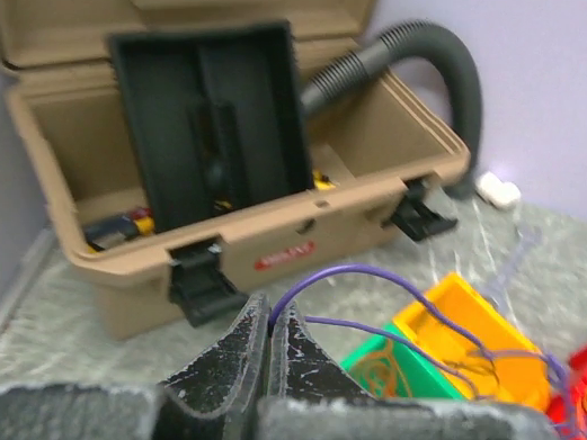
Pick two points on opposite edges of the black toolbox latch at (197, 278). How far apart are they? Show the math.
True span ~ 6.5 cm
Endpoints: (181, 249), (218, 315)
Apparent span = sqrt((218 - 181)**2 + (315 - 249)**2) = 76 px
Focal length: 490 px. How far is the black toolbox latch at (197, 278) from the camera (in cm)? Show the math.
Distance = focal length * true span / apparent span = 490 * 6.5 / 76 = 41.9 cm
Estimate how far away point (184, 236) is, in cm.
40.4
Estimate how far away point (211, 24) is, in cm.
55.8
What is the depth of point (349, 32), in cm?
64.7
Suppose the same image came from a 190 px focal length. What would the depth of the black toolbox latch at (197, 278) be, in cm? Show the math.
Distance = focal length * true span / apparent span = 190 * 6.5 / 76 = 16.2 cm
